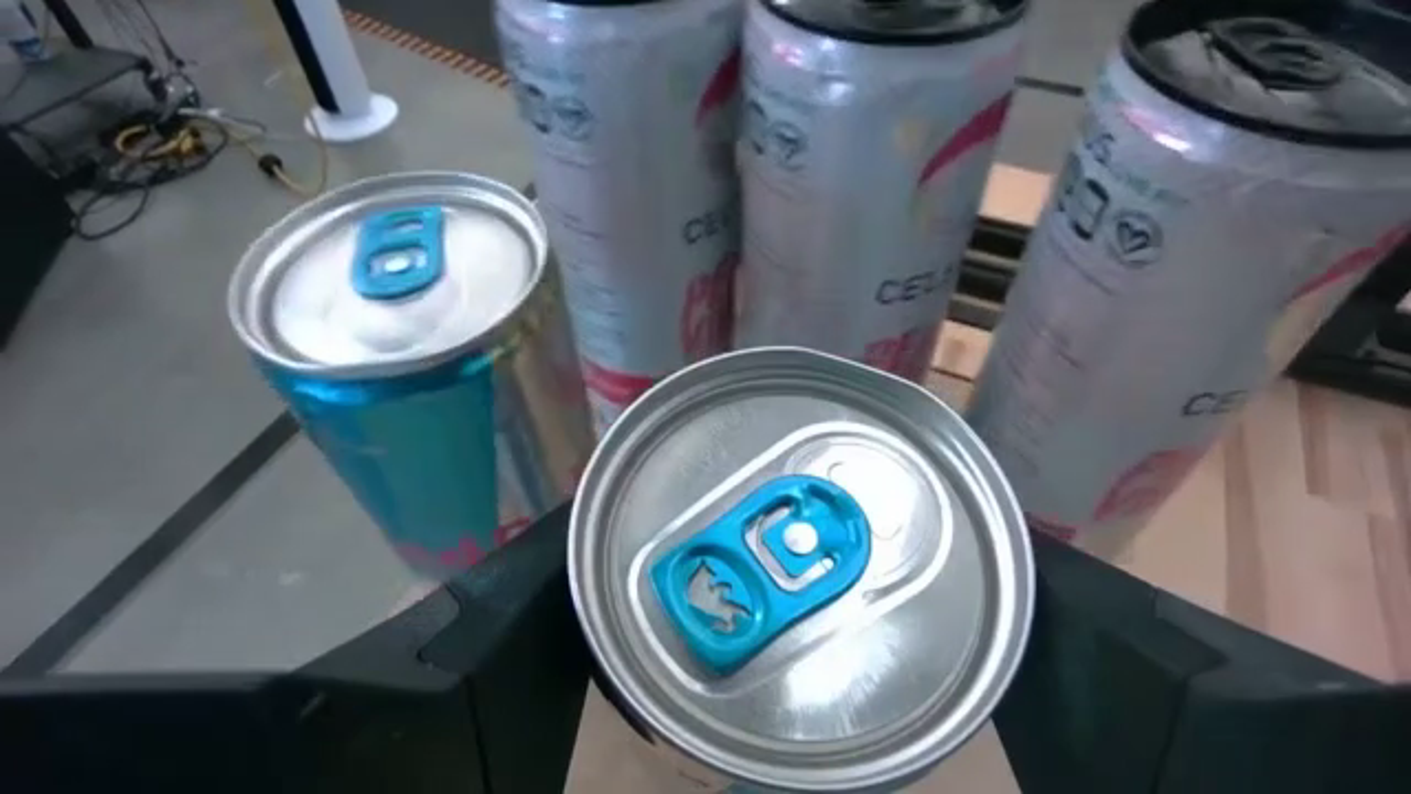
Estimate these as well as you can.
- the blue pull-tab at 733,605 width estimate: 1.4 cm
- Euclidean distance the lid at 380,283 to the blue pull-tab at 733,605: 8.1 cm
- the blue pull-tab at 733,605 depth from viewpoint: 7.8 cm
